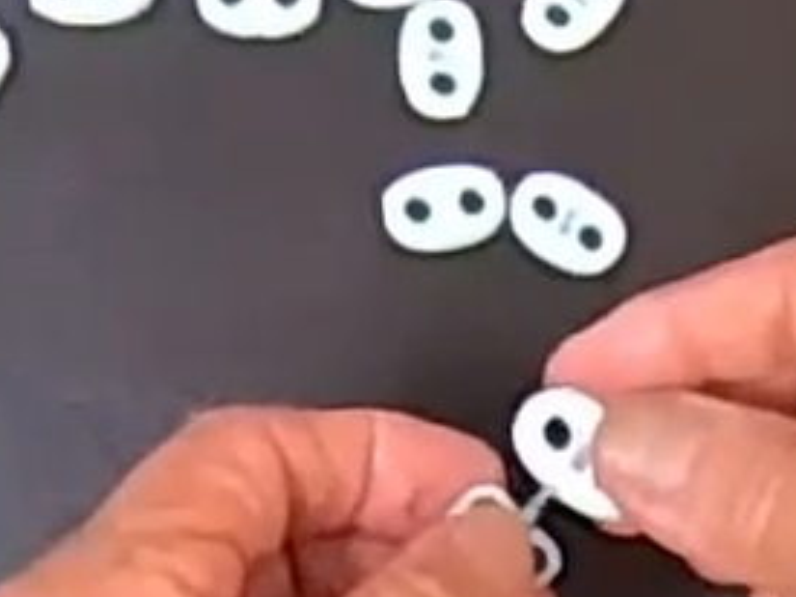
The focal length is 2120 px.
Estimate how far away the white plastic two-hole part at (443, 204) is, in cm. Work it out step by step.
Endpoints: (380, 209), (507, 209)
Actual span ≈ 2.4 cm
Span in the image = 507 − 380 = 127 px
Distance = focal length × actual span / span in the image = 2120 × 2.4 / 127 = 40.1 cm
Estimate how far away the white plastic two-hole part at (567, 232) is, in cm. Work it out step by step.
Endpoints: (513, 189), (621, 260)
Actual span ≈ 2.4 cm
Span in the image = √((621 − 513)² + (260 − 189)²) = 129 px
Distance = focal length × actual span / span in the image = 2120 × 2.4 / 129 = 39.4 cm
